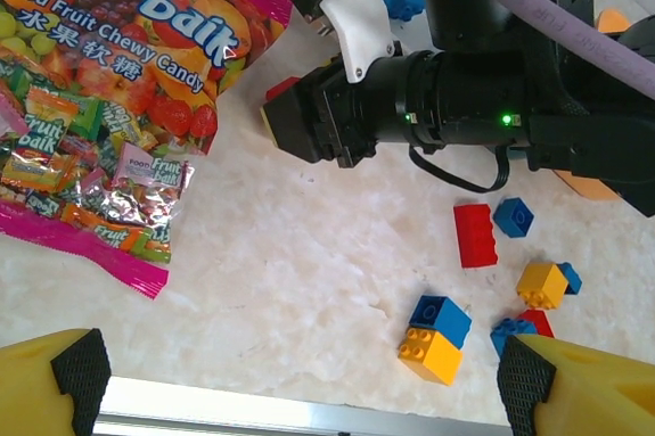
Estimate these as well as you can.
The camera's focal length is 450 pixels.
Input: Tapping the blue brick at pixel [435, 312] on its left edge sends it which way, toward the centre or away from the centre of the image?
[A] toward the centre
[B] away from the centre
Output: B
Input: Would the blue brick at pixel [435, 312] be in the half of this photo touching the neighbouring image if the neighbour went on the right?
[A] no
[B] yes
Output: B
